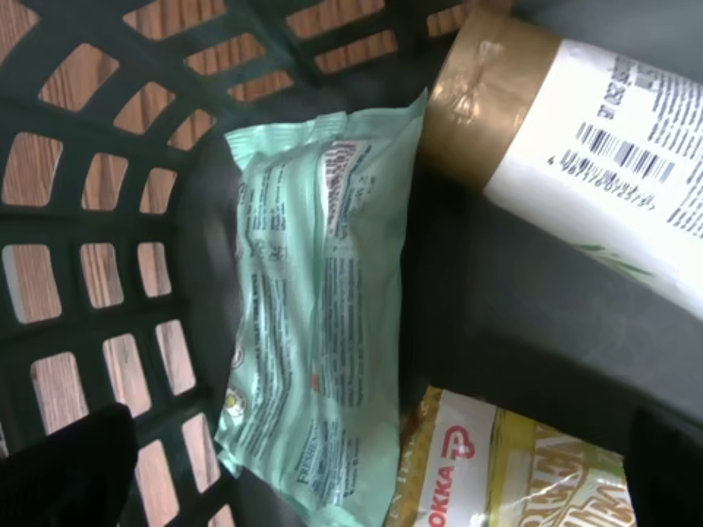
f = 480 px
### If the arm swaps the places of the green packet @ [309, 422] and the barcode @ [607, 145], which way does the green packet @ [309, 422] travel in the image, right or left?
right

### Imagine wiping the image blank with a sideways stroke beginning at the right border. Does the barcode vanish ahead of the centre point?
yes

